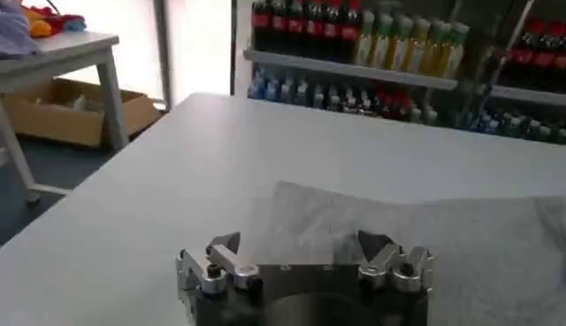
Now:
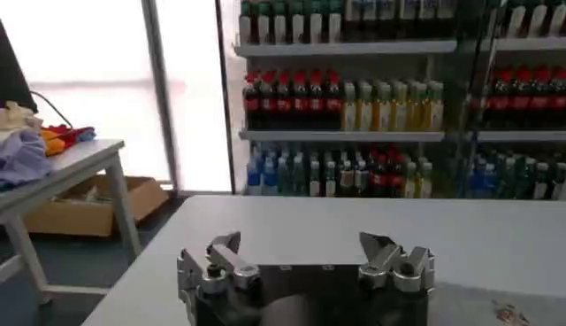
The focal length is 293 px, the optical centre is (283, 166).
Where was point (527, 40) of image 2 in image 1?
out of view
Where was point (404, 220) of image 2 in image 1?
[417, 142]
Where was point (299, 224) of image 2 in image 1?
[309, 131]
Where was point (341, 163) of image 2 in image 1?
[346, 100]
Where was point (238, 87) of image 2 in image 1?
[247, 1]
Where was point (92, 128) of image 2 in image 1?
[82, 18]
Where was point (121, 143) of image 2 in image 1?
[115, 38]
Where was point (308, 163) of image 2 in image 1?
[312, 95]
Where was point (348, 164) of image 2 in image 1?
[352, 101]
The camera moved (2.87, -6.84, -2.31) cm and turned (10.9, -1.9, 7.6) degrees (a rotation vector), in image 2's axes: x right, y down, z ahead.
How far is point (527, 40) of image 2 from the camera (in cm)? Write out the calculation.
In image 1: out of view, so can't triangulate
Depth ~ 110.0 cm
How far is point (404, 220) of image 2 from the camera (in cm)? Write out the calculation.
In image 1: (417, 142)
Lens distortion: small
Corrected for the turn = (417, 142) rotated by (-10.9, 1.9, -7.6) degrees = (428, 179)
Disparity in y = 179 - 220 = -41 px
Pixels from centre = 179 - 166 = 13 px
Depth = (focal length * move down - pixels from centre * move ahead) / disparity = (293 * (-6.84) - 13 * (-2.31)) / (-41) = (-2004.12 - (-30.03)) / (-41) = -1974.09 / (-41) = 48.1 cm
